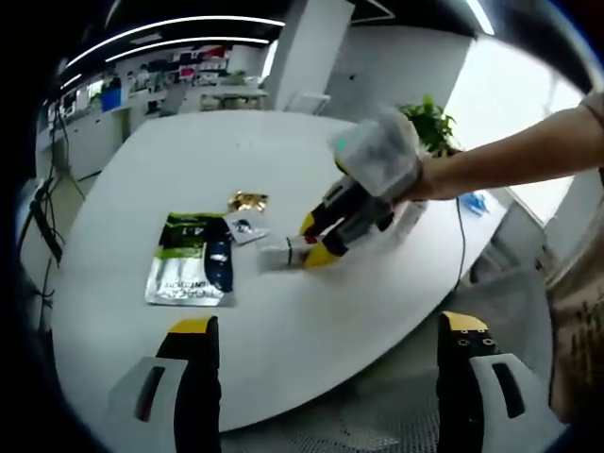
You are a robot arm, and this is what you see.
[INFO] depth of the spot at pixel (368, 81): 221.6 cm.
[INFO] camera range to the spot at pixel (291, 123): 82.1 cm.
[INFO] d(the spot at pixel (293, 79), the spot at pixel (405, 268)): 269.8 cm.
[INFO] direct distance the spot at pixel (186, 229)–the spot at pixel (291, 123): 77.0 cm.
